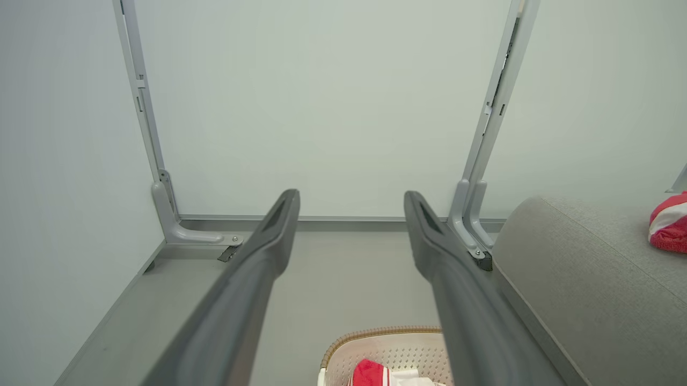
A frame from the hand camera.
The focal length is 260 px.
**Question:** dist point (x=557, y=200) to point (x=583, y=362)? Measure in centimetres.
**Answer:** ~32.5 cm

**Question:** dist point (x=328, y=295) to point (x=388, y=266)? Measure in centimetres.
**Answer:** ~21.7 cm

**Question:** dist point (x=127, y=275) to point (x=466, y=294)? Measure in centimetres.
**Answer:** ~73.8 cm

